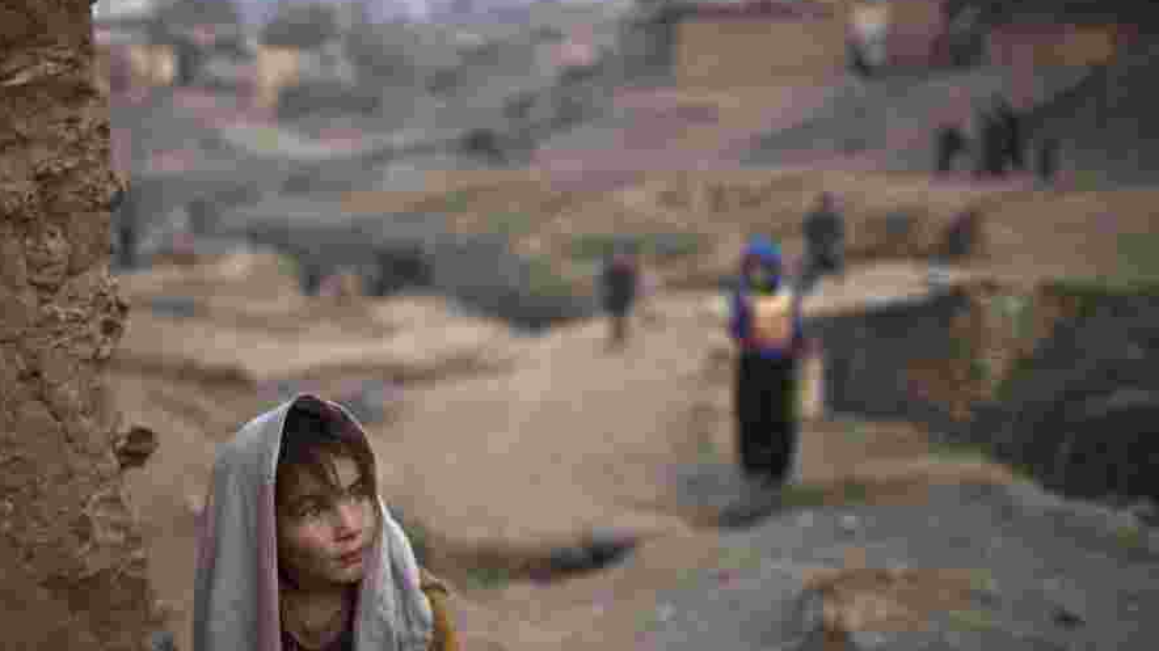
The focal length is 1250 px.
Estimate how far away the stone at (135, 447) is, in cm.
284.0
